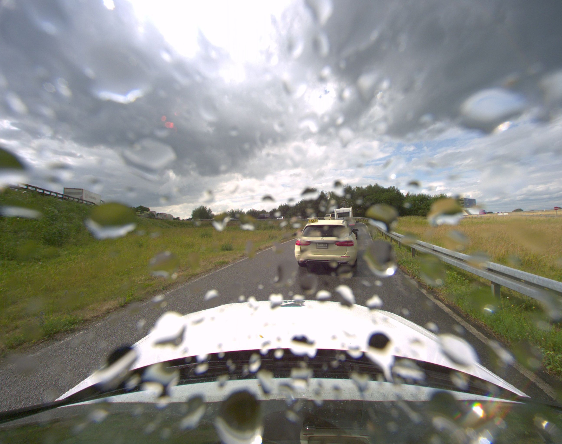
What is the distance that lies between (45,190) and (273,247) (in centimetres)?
3273

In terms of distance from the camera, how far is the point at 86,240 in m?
12.9

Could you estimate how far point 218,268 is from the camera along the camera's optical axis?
6748 millimetres

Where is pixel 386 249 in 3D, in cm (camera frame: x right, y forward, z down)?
(426, 881, 117)

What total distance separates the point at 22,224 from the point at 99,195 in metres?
40.1

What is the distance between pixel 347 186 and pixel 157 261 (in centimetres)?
6998

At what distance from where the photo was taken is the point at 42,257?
835 centimetres

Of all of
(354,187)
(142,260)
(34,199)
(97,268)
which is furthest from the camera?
(354,187)

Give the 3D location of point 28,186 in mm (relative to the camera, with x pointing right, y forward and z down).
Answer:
(-28240, 23191, -3698)

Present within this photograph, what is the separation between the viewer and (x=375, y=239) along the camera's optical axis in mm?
12773

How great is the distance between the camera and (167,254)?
954 cm

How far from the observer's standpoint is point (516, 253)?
22.1ft

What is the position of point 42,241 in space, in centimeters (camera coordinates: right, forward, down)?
(-1022, 885, 85)

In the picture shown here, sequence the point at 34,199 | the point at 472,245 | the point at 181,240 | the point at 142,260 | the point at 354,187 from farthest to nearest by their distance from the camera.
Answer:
the point at 354,187
the point at 34,199
the point at 181,240
the point at 472,245
the point at 142,260

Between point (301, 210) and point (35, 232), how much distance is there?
228 ft

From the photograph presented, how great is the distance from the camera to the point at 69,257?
28.9 ft

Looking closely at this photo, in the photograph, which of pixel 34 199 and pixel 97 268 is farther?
pixel 34 199

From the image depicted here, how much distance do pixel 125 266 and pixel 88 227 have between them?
55.2ft

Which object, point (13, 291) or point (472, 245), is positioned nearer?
point (13, 291)

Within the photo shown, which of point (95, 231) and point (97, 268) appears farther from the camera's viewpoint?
point (95, 231)

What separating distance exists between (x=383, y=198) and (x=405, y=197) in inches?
973

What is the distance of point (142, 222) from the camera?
149 ft

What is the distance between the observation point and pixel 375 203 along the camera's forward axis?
6604 centimetres
